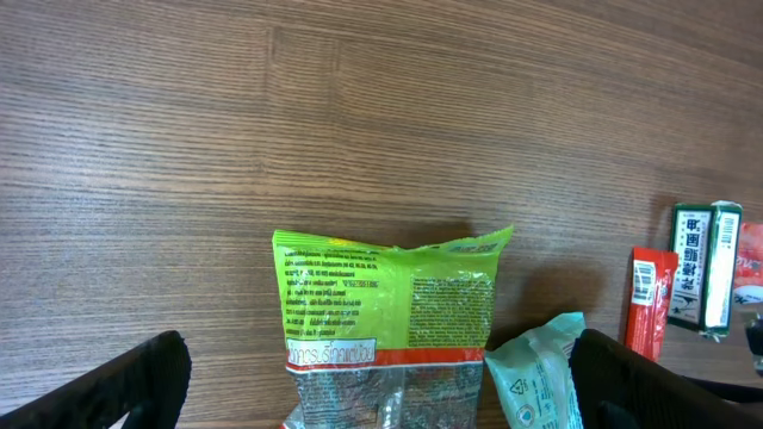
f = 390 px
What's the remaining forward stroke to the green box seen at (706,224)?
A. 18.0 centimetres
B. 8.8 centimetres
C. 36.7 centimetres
A
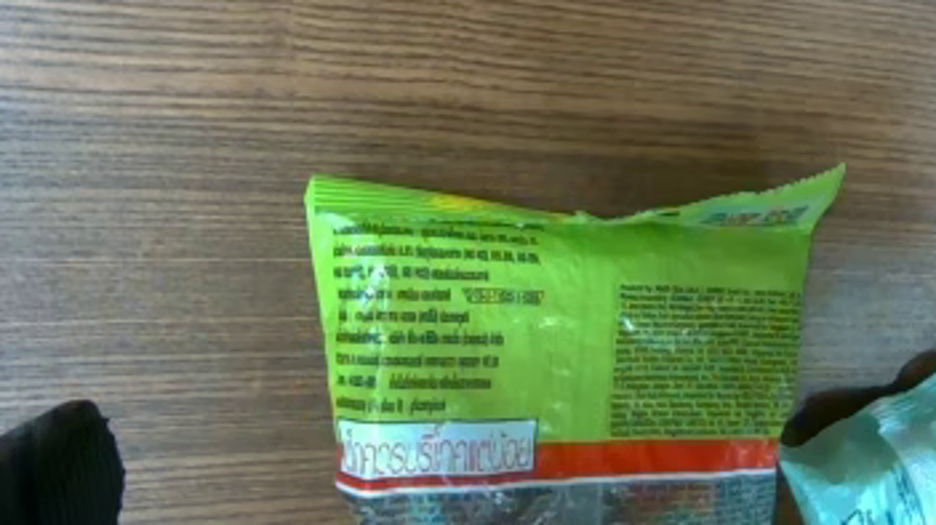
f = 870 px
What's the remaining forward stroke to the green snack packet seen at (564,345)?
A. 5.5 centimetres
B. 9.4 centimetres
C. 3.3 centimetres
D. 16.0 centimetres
B
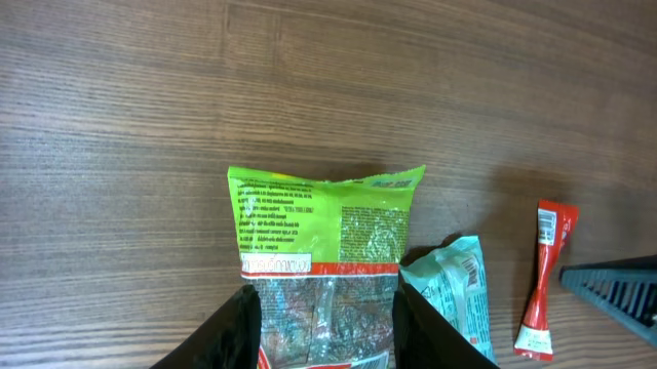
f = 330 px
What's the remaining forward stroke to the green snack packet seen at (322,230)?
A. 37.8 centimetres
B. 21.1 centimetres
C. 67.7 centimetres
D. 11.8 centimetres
D
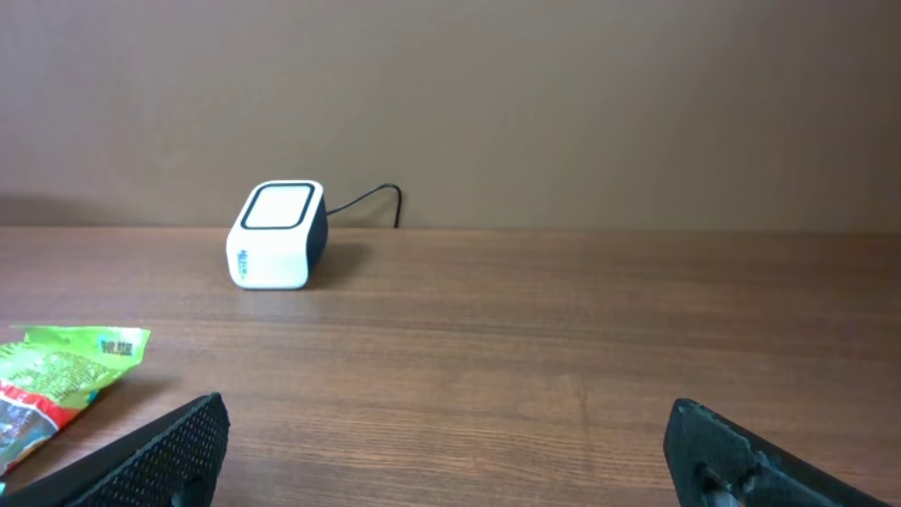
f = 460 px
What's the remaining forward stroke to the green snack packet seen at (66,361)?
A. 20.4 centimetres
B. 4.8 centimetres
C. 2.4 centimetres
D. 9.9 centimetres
A
